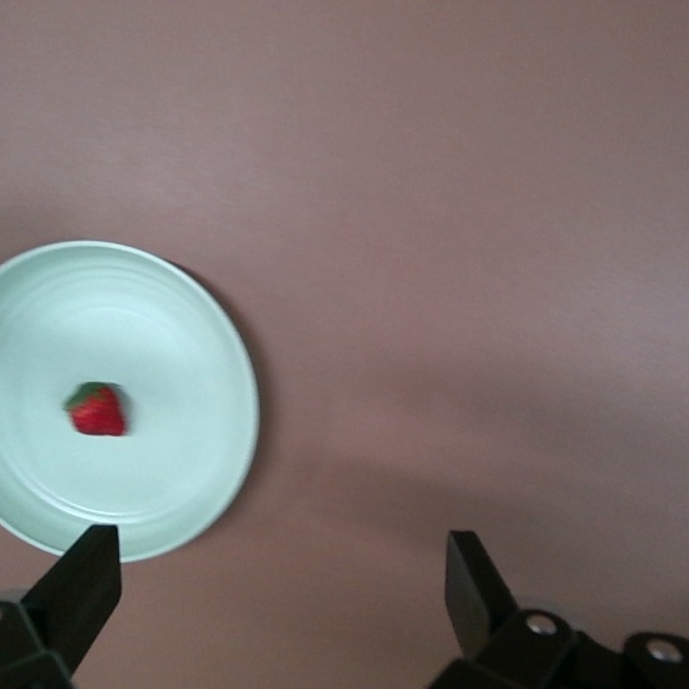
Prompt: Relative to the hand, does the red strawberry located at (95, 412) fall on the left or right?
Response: left

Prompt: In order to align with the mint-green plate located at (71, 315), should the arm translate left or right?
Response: left

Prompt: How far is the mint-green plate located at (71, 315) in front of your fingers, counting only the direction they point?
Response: 0.191 metres

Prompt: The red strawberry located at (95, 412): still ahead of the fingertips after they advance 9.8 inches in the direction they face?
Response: no

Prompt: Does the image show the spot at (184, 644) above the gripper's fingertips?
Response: no

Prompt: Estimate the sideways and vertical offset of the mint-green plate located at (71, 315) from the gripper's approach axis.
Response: left 0.146 metres, up 0.068 metres

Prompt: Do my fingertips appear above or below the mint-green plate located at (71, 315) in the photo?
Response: below

